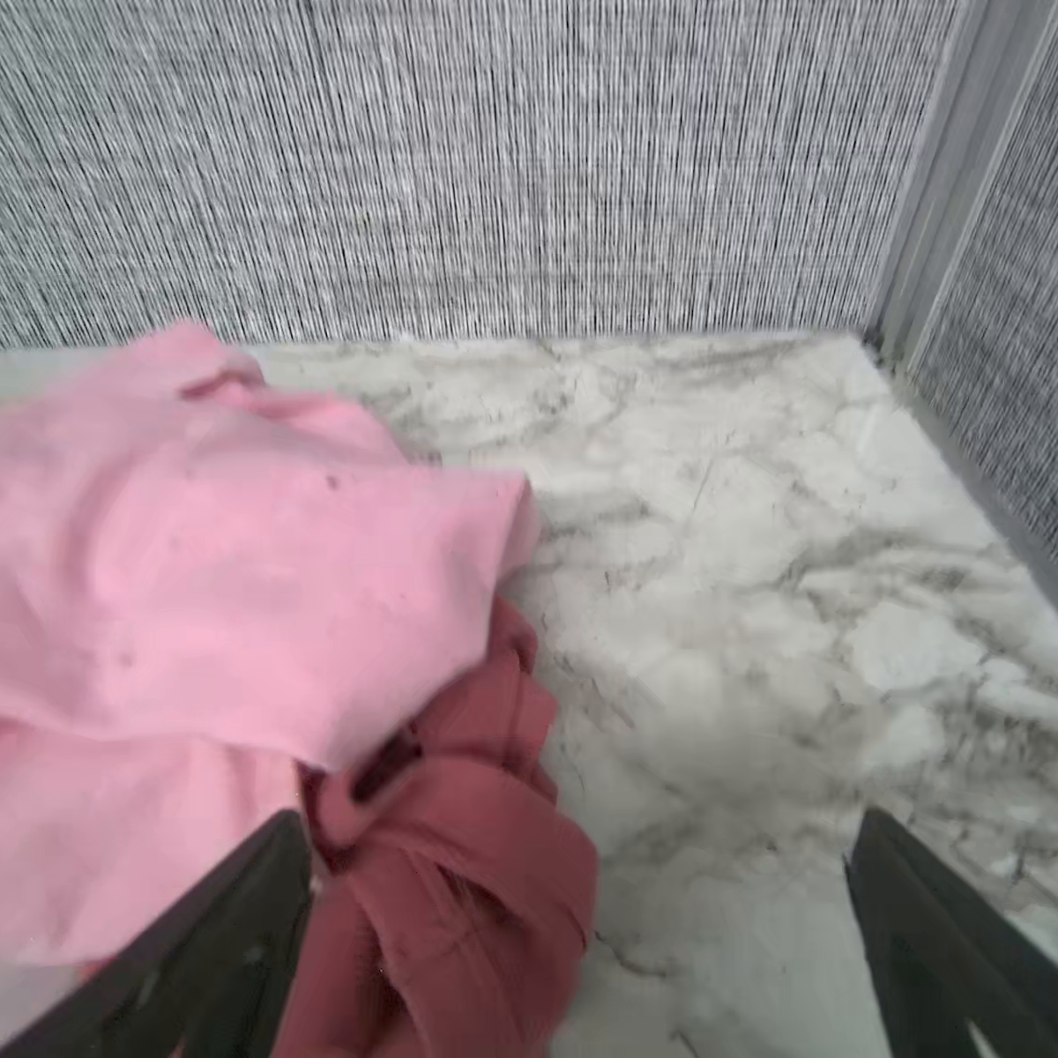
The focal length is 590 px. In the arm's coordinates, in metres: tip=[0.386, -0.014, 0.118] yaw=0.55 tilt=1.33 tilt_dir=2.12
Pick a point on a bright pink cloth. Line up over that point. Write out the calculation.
Bright pink cloth: at (147, 589)
Going straight down, the gripper lands at: (581, 1016)
Offset right in the image ≈ -0.119 m
Offset up in the image ≈ 0.074 m
Image right, in the arm's axes = (cos(yaw), sin(yaw)) = (cos(0.55), sin(0.55)) = (0.853, 0.523)
Image up, in the arm's axes = (-sin(yaw), cos(yaw)) = (-0.523, 0.853)
Move = offset right × image right + offset up × image up = -0.119 × (0.853, 0.523) + 0.074 × (-0.523, 0.853) = (-0.140, 0.001) m
Target = tip + move = (0.386, -0.014) + (-0.140, 0.001) = (0.246, -0.013) m
Length of the move = √((-0.140)² + 0.001²) = 0.140 m
Lined up to begin with (within 0.02 m)? 0.140 ≥ 0.02, so no
